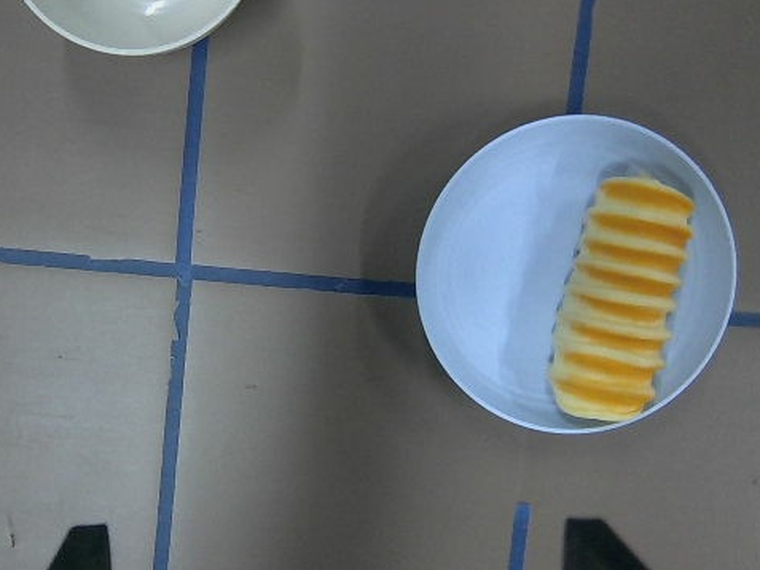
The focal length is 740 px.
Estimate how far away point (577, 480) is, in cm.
49.5
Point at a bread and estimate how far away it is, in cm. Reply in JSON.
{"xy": [612, 333], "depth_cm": 44.1}
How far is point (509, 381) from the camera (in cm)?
48.4
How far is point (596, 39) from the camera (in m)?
0.472
